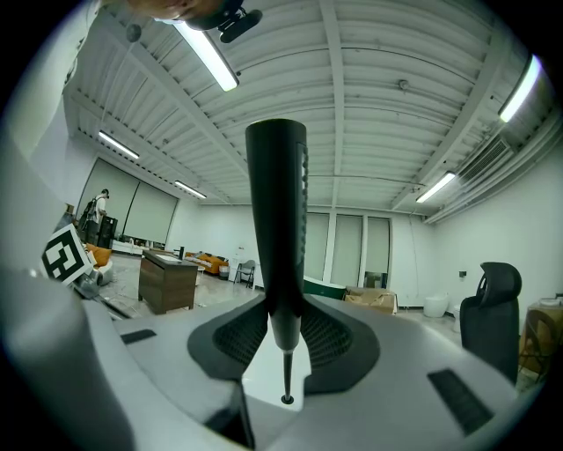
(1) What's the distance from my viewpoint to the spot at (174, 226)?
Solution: 4.51 m
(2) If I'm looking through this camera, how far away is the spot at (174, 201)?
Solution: 4.55 m
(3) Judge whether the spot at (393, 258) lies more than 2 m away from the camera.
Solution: Yes
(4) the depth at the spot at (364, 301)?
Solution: 2.05 m
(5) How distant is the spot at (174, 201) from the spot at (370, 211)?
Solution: 7.29 m
